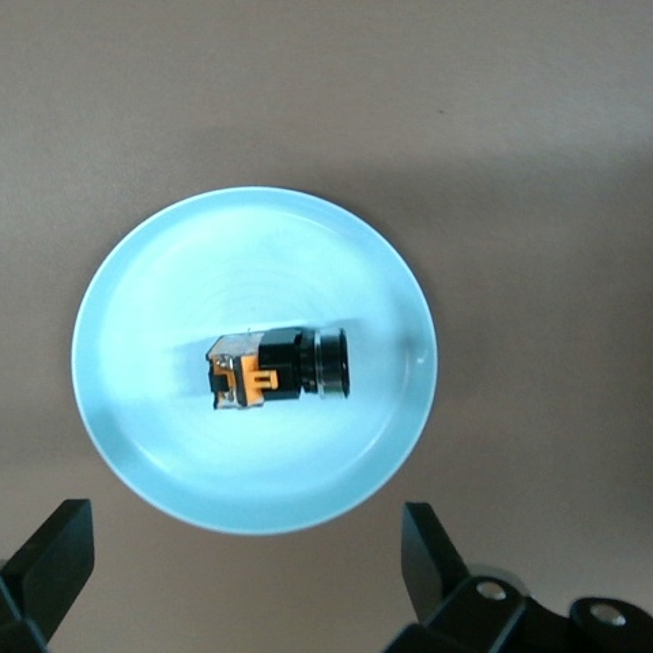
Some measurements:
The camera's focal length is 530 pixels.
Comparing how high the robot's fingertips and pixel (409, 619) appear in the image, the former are higher.
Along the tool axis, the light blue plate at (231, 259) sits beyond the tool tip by 0.112 meters.
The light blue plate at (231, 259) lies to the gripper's left.
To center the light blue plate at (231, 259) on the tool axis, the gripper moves 0.014 meters left and 0.090 meters up.
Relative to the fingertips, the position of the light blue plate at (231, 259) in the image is higher.
